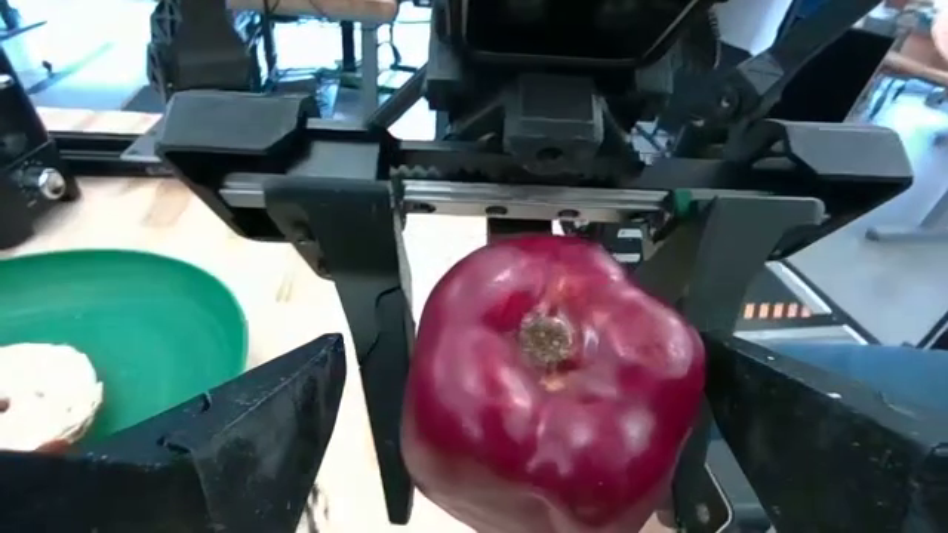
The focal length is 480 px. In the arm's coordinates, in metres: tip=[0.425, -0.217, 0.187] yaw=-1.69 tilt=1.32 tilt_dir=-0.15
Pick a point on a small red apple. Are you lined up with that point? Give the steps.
Small red apple: at (551, 384)
Where the gripper would land if it went straight down: (523, 355)
Error right in the picture: about 0.002 m
Error up in the picture: about -0.021 m
Picture right, in the arm's axes = (cos(yaw), sin(yaw)) = (cos(-1.69), sin(-1.69)) = (-0.119, -0.993)
Picture up, in the arm's axes = (-sin(yaw), cos(yaw)) = (0.993, -0.119)
Move = error right * picture right + error up * picture up = 0.002 * (-0.119, -0.993) + (-0.021) * (0.993, -0.119) = (-0.021, 0.001) m
Goal = tip + move = (0.425, -0.217) + (-0.021, 0.001) = (0.404, -0.216) m
Length of the move = sqrt((-0.021)^2 + 0.001^2) = 0.021 m
Lined up (within 0.02 m)? 0.021 >= 0.02, so no
